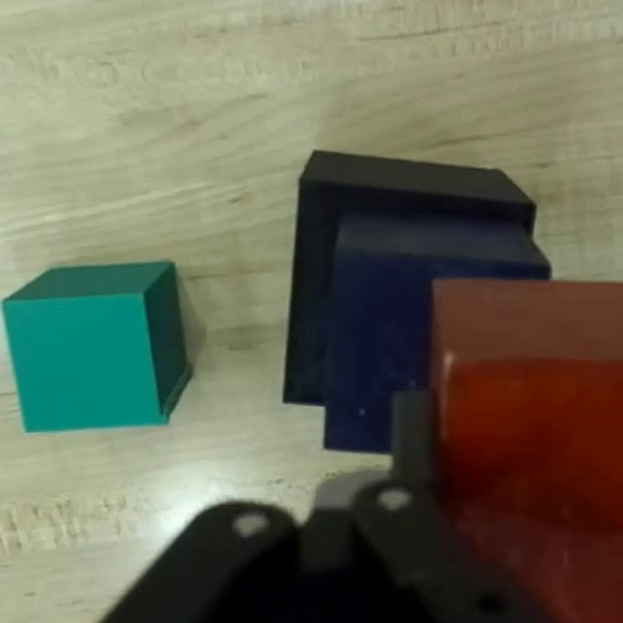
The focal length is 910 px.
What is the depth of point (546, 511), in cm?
14.4
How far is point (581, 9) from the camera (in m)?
0.300
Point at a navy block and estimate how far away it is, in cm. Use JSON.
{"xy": [380, 329], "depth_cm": 21.0}
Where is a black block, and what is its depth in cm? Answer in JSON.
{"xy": [416, 176], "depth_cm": 27.5}
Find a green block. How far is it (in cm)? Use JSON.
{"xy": [83, 361], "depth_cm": 28.5}
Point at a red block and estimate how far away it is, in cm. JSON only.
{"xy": [595, 400], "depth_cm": 13.9}
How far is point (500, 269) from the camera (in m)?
0.211
